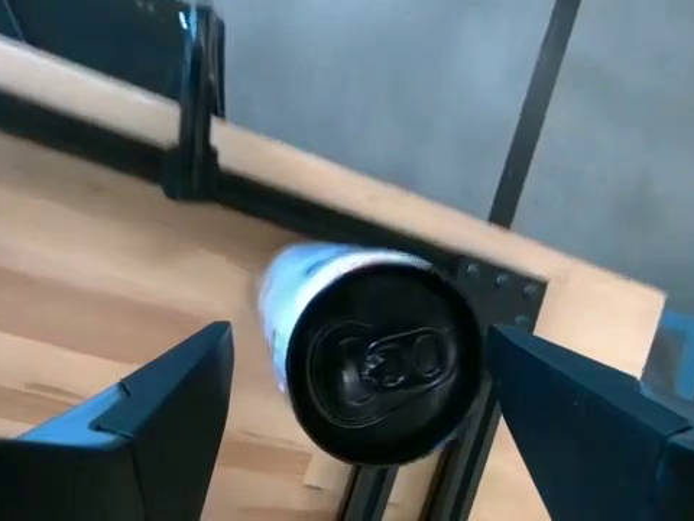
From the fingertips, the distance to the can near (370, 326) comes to 0.8 cm.
